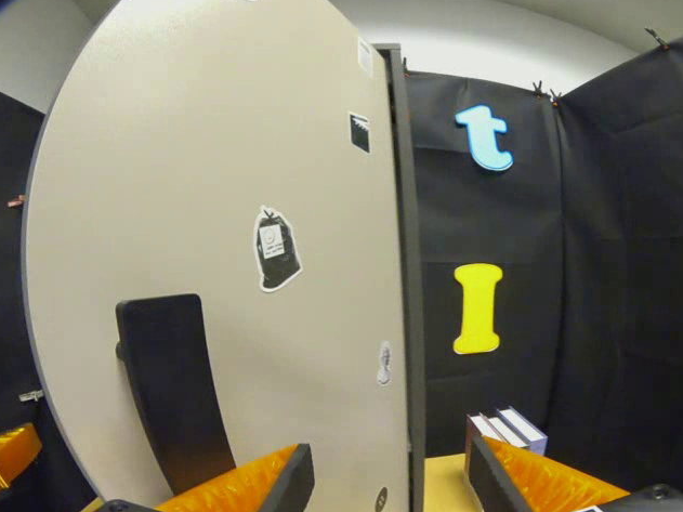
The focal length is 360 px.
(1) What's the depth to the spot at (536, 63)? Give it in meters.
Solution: Roughly 1.047 m.
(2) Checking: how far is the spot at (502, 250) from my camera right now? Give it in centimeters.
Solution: Estimated at 95.0 cm.
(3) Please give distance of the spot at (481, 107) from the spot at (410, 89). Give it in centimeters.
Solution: Somewhere around 24.1 cm.
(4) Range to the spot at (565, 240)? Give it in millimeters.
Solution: 955 mm.
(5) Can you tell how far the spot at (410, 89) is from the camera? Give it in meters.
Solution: 0.978 m from the camera.
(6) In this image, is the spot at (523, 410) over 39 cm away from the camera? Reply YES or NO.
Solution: YES.
